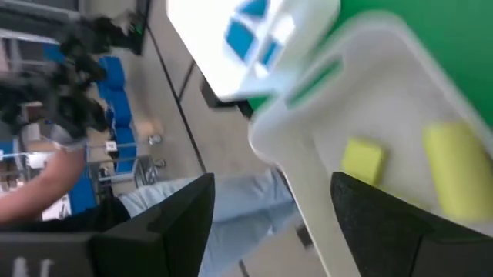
For alignment with the blue block @ 240,37, what lateral step should the arm take? Answer in a sentence.
To line the gripper up with the blue block @ 240,37, it needs to move 20 mm to the left.
For alignment with the yellow block @ 457,158, what lateral step should the arm take? Answer in a sentence.
To line the gripper up with the yellow block @ 457,158, it needs to move 118 mm to the right.
i need the depth for the yellow block @ 457,158
Answer in a sentence.
The range from the camera to the yellow block @ 457,158 is 151 mm.
How far should the end effector advance along its axis to be level with the blue block @ 240,37? Answer in a sentence.
The remaining forward travel before the fingers are even with the blue block @ 240,37 is 249 mm.
